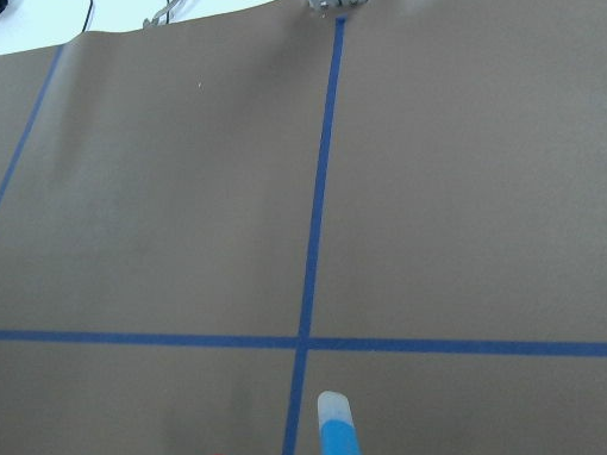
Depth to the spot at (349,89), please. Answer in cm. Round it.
About 56 centimeters from the camera.
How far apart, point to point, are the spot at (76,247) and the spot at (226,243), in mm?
approx 168 millimeters
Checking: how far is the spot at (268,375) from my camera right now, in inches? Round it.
Close to 17 inches.
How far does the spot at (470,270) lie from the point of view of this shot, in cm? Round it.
Somewhere near 43 centimeters.
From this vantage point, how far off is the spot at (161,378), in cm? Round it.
That's 46 centimeters.
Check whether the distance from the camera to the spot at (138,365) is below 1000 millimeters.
Yes
